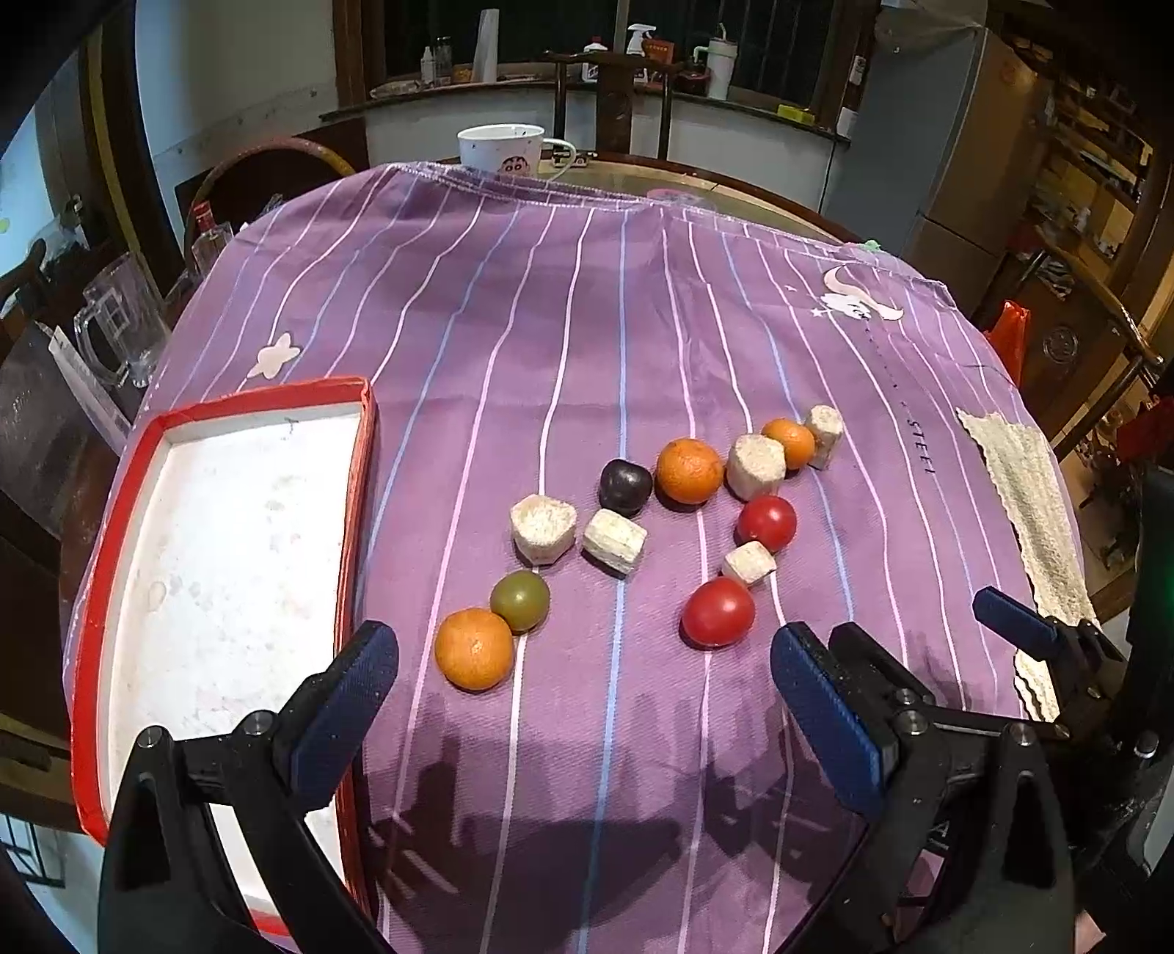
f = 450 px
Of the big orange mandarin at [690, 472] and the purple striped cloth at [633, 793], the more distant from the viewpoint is the big orange mandarin.
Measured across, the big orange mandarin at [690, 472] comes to 35 mm.
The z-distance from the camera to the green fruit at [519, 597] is 193 mm.
